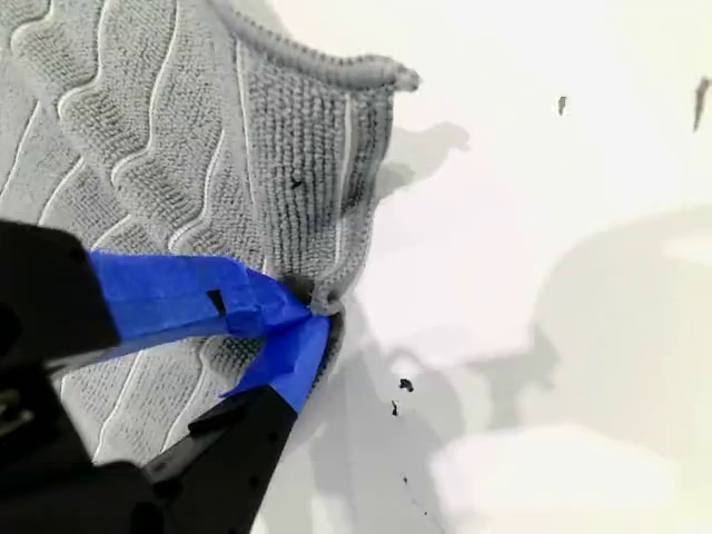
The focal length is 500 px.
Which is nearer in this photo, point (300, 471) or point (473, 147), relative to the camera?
point (473, 147)

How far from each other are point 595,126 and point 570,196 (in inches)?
0.58

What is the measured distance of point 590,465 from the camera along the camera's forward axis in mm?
121

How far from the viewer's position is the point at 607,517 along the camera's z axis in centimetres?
12.2

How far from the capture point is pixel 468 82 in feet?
0.359

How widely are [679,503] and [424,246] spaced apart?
0.083 meters

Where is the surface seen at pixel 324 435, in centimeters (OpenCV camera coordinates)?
(-1.1, 5.1, 15.1)

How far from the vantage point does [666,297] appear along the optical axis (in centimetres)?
10.6

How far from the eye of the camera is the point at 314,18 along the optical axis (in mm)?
124

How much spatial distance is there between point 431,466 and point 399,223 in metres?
0.067

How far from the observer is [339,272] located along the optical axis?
0.139 meters

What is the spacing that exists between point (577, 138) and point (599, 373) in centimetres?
5.3

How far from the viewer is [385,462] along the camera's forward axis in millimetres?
144

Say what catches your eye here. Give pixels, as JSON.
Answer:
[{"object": "towel", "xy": [146, 146]}]

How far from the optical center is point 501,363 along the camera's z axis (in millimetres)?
125

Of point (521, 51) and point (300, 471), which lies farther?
point (300, 471)

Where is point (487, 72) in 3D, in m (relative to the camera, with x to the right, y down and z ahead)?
(0.027, -0.041, 0.107)
